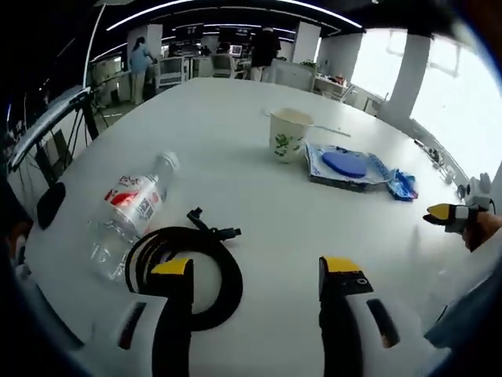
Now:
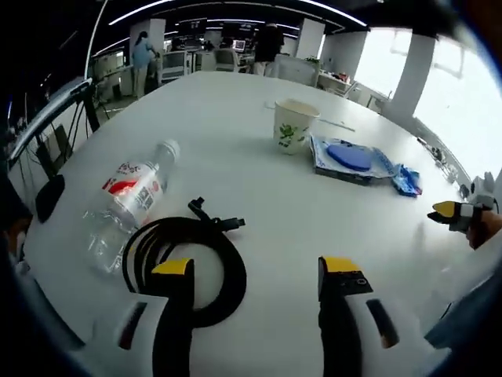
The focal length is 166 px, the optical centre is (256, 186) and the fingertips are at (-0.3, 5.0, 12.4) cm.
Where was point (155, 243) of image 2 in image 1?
[156, 252]
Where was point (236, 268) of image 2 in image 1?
[233, 275]
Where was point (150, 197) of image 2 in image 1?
[150, 208]
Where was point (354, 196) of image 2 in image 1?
[349, 203]
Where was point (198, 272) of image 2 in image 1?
[197, 278]
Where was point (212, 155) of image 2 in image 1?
[210, 165]
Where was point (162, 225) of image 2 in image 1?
[162, 235]
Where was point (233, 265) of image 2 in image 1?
[230, 272]
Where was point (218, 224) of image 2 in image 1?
[216, 233]
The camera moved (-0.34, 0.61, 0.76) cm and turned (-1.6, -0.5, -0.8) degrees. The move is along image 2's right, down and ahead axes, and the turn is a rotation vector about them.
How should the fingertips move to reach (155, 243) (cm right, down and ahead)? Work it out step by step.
In image 1: (156, 252)
Lens distortion: too large to triangulate
Depth by eye: about 13.1 cm
Right of the camera: about -9.7 cm
Down from the camera: about 5.5 cm
Offset = (right, down, depth) - fingertips = (-9.7, 5.5, 13.1) - (-0.3, 5.0, 12.4) = (-9.4, 0.5, 0.7) cm
Between the fingers? no
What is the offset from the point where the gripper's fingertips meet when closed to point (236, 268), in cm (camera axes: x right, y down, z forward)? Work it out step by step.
In image 1: (233, 275)
Lens distortion: too large to triangulate
Depth by eye: about 13.4 cm
Right of the camera: about -1.8 cm
Down from the camera: about 7.3 cm
Offset = (right, down, depth) - fingertips = (-1.8, 7.3, 13.4) - (-0.3, 5.0, 12.4) = (-1.5, 2.3, 1.0) cm
Between the fingers? no
